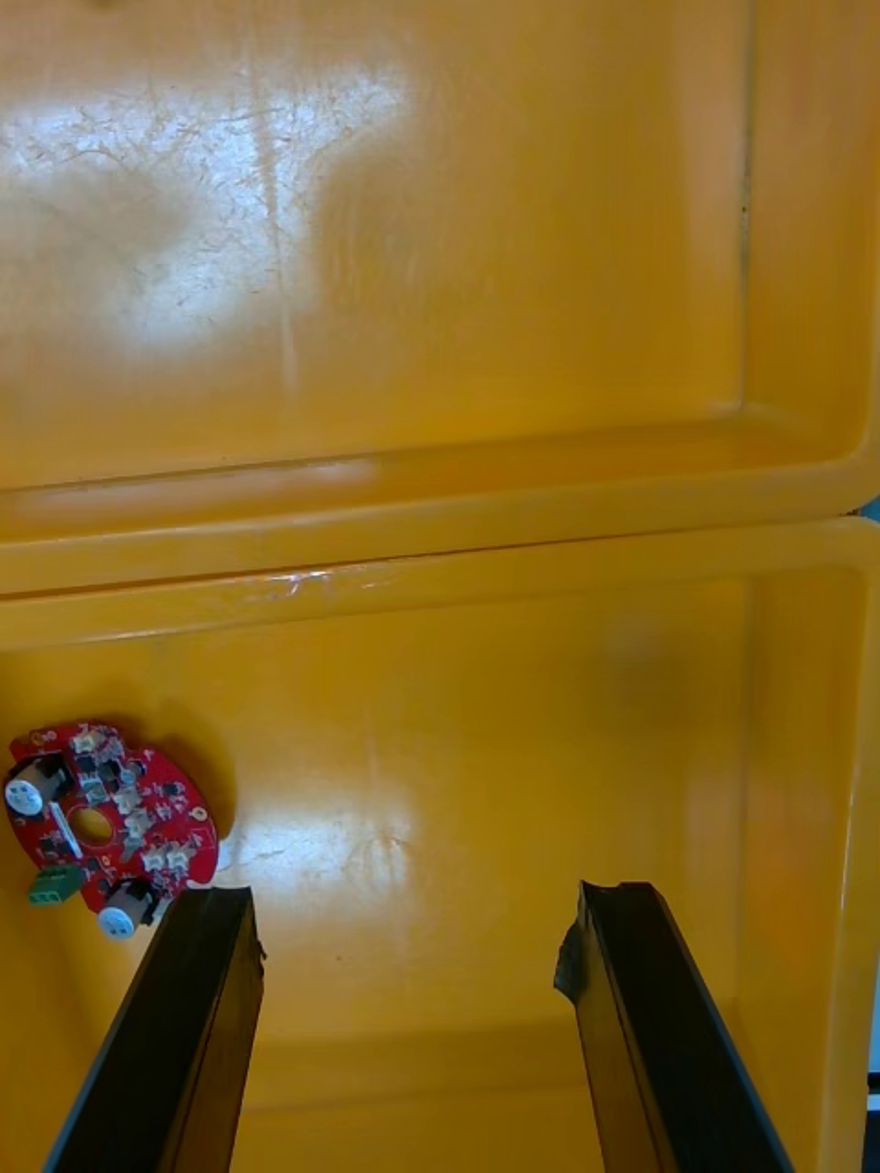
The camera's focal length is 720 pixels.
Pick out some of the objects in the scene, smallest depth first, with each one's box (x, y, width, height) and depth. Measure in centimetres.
yellow plastic bin: [0, 0, 880, 590], 23.5 cm
red circuit board: [7, 720, 211, 193], 28.0 cm
yellow plastic bin: [0, 519, 880, 654], 28.9 cm

